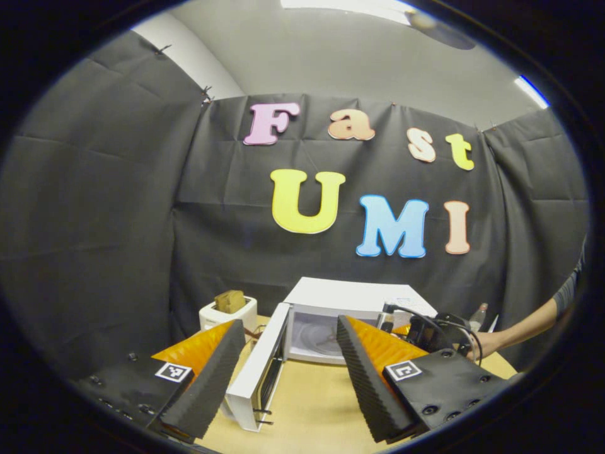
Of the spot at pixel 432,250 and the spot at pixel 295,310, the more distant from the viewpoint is the spot at pixel 432,250.
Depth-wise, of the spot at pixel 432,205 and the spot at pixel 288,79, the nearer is the spot at pixel 432,205.
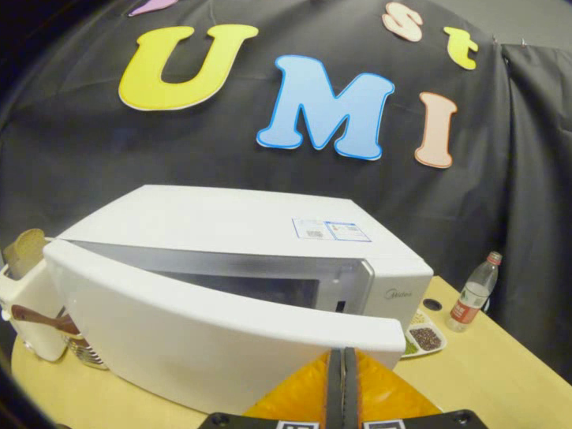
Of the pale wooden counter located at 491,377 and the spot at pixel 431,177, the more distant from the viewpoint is the spot at pixel 431,177.
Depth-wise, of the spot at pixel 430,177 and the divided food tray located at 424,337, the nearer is the divided food tray located at 424,337.
